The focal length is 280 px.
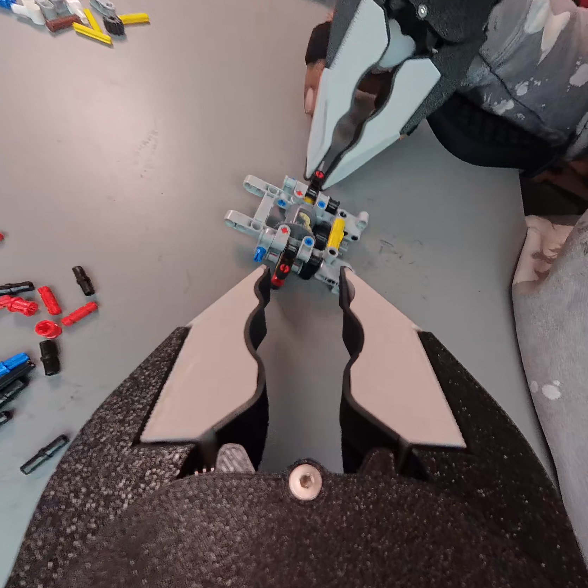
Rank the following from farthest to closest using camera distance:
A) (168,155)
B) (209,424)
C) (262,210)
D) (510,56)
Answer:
(510,56) → (168,155) → (262,210) → (209,424)

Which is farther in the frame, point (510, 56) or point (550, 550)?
point (510, 56)

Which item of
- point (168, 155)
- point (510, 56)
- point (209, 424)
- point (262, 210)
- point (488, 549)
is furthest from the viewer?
point (510, 56)

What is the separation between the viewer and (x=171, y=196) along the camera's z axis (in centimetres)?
18.9

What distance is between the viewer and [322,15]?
32.4 cm

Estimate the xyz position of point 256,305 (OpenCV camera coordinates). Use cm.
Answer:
(-1.4, 0.4, 10.5)

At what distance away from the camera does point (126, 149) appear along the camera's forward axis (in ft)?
0.632

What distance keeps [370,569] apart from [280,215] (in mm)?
176

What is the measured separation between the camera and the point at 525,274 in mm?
243

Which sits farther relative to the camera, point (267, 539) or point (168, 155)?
point (168, 155)

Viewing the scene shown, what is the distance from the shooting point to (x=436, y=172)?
280mm

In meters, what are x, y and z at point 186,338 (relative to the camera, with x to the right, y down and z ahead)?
(-0.034, 0.014, 0.092)

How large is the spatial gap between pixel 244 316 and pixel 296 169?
169 millimetres

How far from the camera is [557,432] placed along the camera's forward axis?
0.602ft

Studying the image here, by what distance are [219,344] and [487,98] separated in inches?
14.36

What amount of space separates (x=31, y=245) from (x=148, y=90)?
0.461ft

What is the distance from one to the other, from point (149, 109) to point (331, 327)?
20.2cm

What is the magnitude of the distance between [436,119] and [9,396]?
0.396 meters

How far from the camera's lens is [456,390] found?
7.1cm

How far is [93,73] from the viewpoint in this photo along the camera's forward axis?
207mm

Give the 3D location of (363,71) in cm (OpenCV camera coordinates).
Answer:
(4.4, -13.9, 17.7)

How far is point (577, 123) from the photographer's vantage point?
11.62 inches

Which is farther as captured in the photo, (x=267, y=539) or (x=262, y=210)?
(x=262, y=210)
